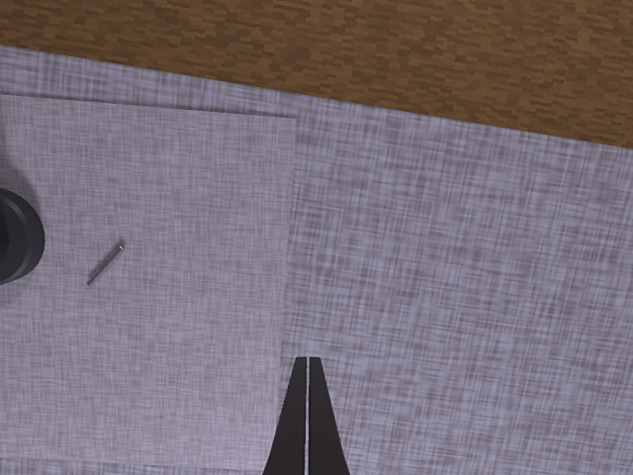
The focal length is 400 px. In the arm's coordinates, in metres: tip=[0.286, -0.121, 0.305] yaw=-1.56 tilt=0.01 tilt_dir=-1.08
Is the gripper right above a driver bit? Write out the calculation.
Driver bit: pixel (105, 265)
Going straight down, the gripper lands at: (307, 245)
Gap right in the image ~ -0.189 m
Gap up in the image ~ -0.020 m
Image right, in the arm's axes = (cos(yaw), sin(yaw)) = (cos(-1.56), sin(-1.56)) = (0.011, -1.000)
Image up, in the arm's axes = (-sin(yaw), cos(yaw)) = (1.000, 0.011)
Move = gap right * image right + gap up * image up = -0.189 * (0.011, -1.000) + (-0.020) * (1.000, 0.011) = (-0.022, 0.189) m
New position = tip + move = (0.286, -0.121) + (-0.022, 0.189) = (0.264, 0.068) m
Distance to move = sqrt((-0.022)**2 + 0.189**2) = 0.190 m
Lined up (within 0.02 m)? 0.190 >= 0.02, so no
